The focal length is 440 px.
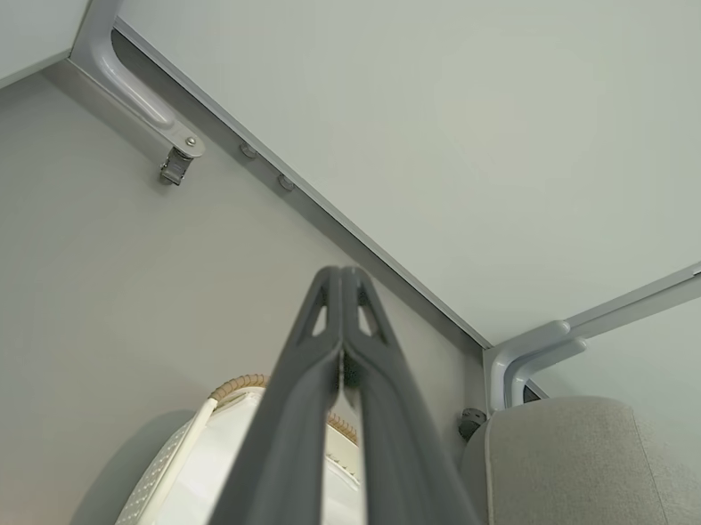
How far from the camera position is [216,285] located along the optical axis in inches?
24.66

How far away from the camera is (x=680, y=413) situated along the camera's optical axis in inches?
39.14

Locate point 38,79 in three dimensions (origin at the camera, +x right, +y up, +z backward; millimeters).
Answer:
(-441, 260, -579)

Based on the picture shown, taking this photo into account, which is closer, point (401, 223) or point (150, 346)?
point (150, 346)

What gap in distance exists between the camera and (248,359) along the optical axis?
607 millimetres

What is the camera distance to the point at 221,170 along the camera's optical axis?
74.7 cm

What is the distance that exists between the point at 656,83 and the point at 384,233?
0.451m

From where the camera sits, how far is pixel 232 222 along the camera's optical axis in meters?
0.711

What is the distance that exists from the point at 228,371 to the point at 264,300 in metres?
0.137

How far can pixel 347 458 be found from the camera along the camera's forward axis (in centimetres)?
48.9

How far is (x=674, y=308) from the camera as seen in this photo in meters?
0.808

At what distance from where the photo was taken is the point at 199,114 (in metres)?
0.767

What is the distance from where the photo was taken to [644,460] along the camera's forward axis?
561 millimetres

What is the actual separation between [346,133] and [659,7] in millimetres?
425

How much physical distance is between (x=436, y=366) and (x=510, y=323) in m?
0.173

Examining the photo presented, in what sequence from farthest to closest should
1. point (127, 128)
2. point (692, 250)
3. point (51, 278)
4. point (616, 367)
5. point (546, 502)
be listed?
point (616, 367)
point (692, 250)
point (127, 128)
point (546, 502)
point (51, 278)

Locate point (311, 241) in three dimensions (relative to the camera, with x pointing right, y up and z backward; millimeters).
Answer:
(-73, 41, -826)

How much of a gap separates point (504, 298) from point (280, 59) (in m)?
0.596

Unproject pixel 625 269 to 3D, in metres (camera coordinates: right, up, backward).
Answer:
(0.478, -0.011, -0.770)

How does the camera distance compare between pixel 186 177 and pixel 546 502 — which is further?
pixel 186 177

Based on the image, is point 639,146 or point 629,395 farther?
point 629,395

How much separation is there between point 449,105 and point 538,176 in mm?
183

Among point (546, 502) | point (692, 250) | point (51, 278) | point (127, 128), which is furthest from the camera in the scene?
point (692, 250)
